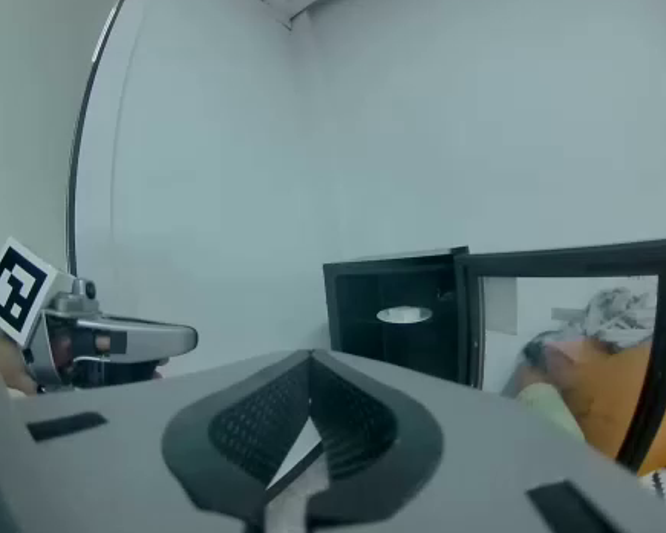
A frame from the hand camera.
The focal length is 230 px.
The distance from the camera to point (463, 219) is 875 mm.
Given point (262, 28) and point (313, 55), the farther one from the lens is point (313, 55).
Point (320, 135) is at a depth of 1129 mm.
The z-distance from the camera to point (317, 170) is 1157 mm.
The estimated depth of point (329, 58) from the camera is 1065 mm.
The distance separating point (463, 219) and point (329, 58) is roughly 1193 mm.
